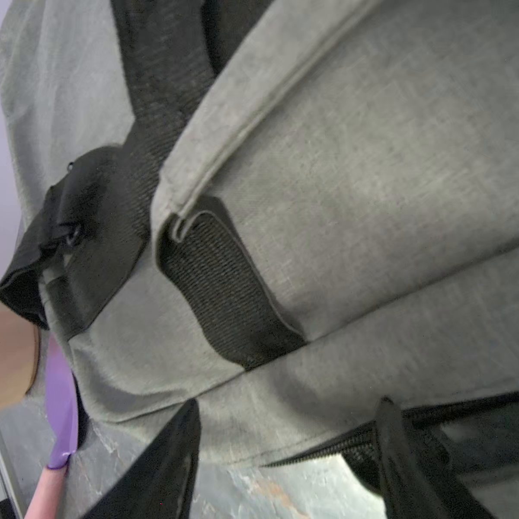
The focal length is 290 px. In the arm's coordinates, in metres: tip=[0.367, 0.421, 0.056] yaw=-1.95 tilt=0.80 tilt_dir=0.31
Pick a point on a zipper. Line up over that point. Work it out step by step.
Zipper: at (317, 453)
Going straight down, the gripper lands at: (295, 414)
Error right in the image ≈ 0.004 m
Error up in the image ≈ -0.013 m
Image right, in the arm's axes = (cos(yaw), sin(yaw)) = (cos(-1.95), sin(-1.95)) = (-0.370, -0.929)
Image up, in the arm's axes = (-sin(yaw), cos(yaw)) = (0.929, -0.370)
Move = error right * image right + error up * image up = 0.004 * (-0.370, -0.929) + (-0.013) * (0.929, -0.370) = (-0.014, 0.001) m
New position = tip + move = (0.367, 0.421) + (-0.014, 0.001) = (0.353, 0.422) m
Distance to move = sqrt((-0.014)^2 + 0.001^2) = 0.014 m
Lined up before moving (within 0.02 m)? 0.014 < 0.02, so yes
